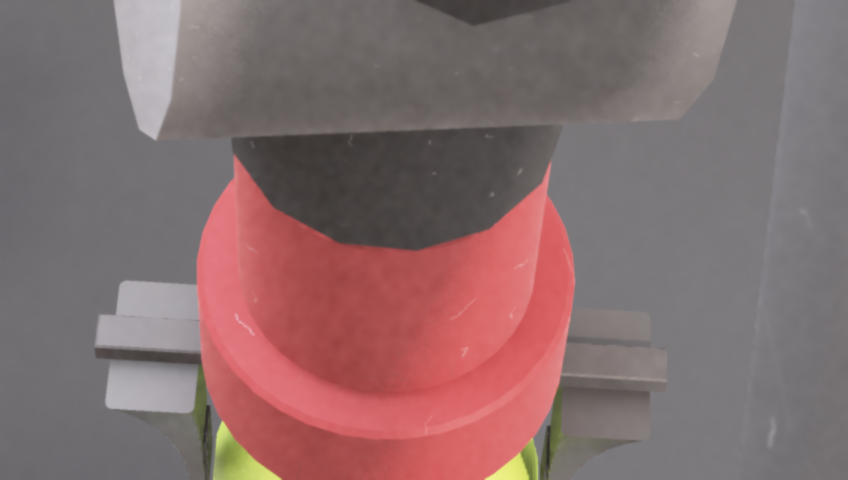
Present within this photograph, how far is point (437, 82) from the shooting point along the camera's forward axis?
46.3 centimetres

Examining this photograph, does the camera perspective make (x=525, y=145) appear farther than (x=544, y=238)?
No

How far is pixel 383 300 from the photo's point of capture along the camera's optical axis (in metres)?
0.55

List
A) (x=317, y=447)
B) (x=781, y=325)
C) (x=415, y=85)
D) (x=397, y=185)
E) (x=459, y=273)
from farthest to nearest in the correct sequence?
(x=317, y=447) > (x=459, y=273) > (x=397, y=185) > (x=415, y=85) > (x=781, y=325)

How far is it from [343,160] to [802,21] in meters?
0.20

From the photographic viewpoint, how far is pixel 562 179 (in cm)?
98.4

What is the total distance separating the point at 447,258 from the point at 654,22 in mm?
91

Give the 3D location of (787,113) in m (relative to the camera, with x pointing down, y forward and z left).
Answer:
(-0.015, 0.316, -0.042)

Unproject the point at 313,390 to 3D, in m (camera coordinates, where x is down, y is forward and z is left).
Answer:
(0.032, 0.583, 0.023)

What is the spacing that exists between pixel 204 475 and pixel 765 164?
1.047ft

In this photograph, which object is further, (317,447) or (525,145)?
(317,447)

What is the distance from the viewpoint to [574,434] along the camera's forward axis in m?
0.63

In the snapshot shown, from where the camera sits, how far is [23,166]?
1.13 m

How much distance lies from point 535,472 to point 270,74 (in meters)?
0.26

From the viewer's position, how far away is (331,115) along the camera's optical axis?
0.47 meters

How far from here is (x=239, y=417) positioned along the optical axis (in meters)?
0.60

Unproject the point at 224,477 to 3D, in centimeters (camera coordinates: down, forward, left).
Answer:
(5.9, 68.0, 4.9)

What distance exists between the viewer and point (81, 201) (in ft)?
3.67

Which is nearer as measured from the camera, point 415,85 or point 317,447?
point 415,85

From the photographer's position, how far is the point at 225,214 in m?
0.60

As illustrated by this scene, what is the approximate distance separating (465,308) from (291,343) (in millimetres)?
41

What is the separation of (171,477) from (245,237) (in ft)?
1.99

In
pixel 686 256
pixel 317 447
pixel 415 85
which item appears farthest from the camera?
pixel 686 256
